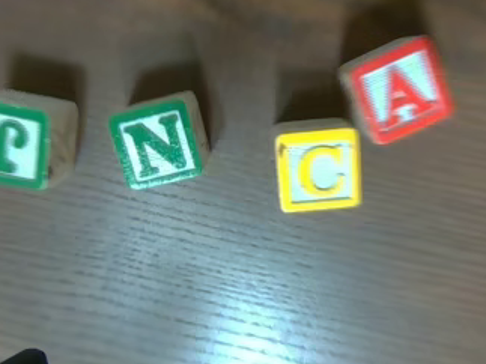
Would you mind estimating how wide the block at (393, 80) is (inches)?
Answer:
1.3 inches or so.
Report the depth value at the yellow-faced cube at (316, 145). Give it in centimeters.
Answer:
About 17.8 centimeters.
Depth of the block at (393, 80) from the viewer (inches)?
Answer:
Roughly 6.8 inches from the viewpoint.
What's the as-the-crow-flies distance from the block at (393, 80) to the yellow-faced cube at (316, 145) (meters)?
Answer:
Roughly 0.035 meters.
